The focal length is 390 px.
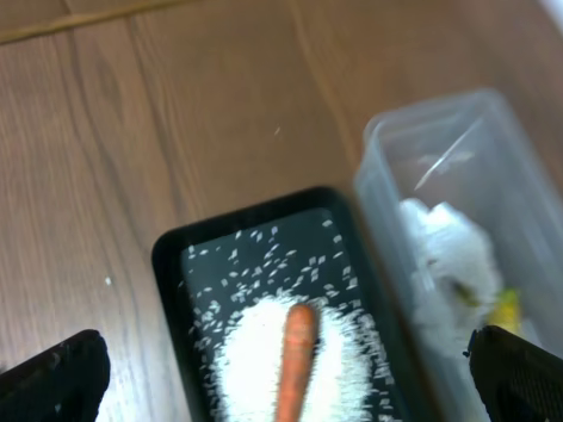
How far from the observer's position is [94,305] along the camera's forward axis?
0.367 meters

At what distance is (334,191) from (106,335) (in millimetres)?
253

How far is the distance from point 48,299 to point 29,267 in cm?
3.8

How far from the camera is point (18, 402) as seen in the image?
6.8 cm

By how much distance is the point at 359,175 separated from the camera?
0.385 m

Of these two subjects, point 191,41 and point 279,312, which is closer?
point 279,312

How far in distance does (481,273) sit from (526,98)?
0.818 feet

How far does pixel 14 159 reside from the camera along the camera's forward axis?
40.6 centimetres

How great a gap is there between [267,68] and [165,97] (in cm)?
12.2

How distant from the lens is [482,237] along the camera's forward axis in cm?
38.2

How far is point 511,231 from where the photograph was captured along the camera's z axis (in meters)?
0.366

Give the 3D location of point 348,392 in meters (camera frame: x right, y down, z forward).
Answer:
(0.062, 0.167, 0.352)

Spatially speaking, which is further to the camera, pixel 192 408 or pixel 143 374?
pixel 143 374

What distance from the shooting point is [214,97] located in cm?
43.8

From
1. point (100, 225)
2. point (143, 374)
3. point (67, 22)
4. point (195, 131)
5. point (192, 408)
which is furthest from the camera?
point (67, 22)

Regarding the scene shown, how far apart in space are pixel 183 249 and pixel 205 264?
0.086ft

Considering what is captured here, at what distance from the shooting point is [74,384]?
8.4cm

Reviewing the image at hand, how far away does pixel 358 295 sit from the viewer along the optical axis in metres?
0.380

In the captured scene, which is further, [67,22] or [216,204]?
[67,22]

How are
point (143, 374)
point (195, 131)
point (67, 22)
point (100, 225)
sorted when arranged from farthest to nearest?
point (67, 22) > point (195, 131) > point (100, 225) > point (143, 374)

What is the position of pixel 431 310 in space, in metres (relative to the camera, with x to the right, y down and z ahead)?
(0.124, 0.082, 0.316)

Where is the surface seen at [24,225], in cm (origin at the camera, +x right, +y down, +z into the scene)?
(-25.6, 1.5, 38.6)

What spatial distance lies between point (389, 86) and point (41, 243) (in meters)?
0.413
